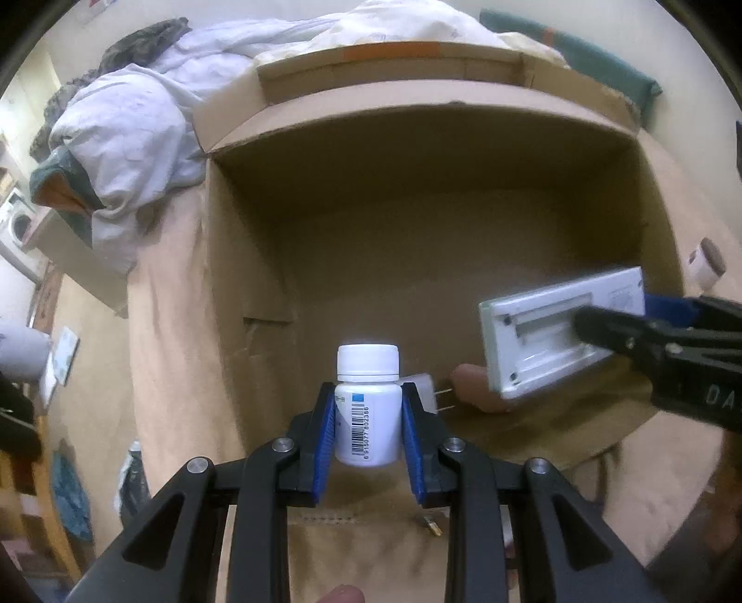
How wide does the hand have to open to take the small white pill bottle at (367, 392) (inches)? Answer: Probably around 1.0in.
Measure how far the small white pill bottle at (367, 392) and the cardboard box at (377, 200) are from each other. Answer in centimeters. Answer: Straight line: 15.4cm.
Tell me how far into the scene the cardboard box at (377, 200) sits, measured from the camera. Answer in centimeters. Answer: 20.2cm from the camera.
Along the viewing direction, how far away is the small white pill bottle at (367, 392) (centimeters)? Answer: 9.9cm from the camera.
